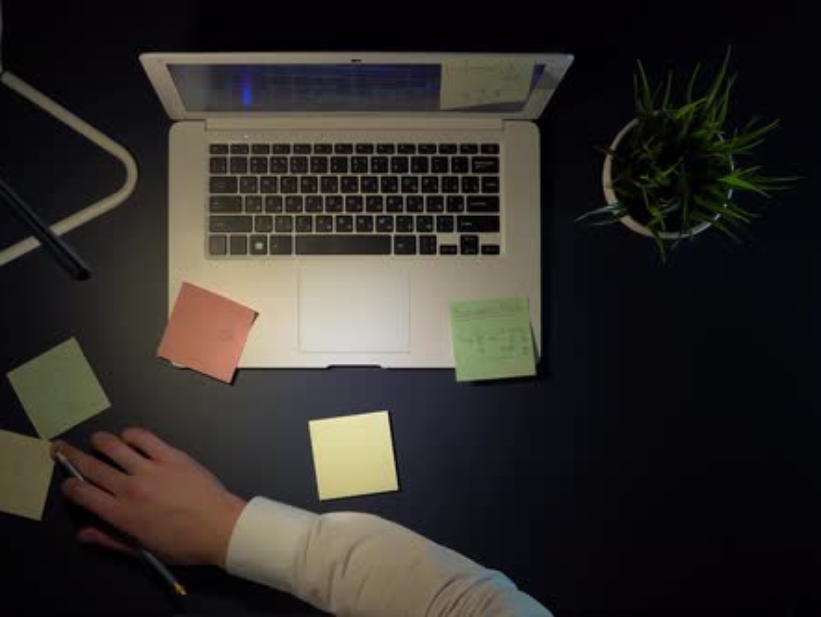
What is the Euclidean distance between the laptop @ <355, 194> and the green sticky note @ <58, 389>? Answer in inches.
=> ~12.7 inches
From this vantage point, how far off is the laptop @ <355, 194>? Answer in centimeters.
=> ~97.0 centimeters
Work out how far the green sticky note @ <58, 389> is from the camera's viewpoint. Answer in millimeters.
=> ~1001 millimeters
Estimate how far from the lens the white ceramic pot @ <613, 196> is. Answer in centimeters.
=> ~98.5 centimeters
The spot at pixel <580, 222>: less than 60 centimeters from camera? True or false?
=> false
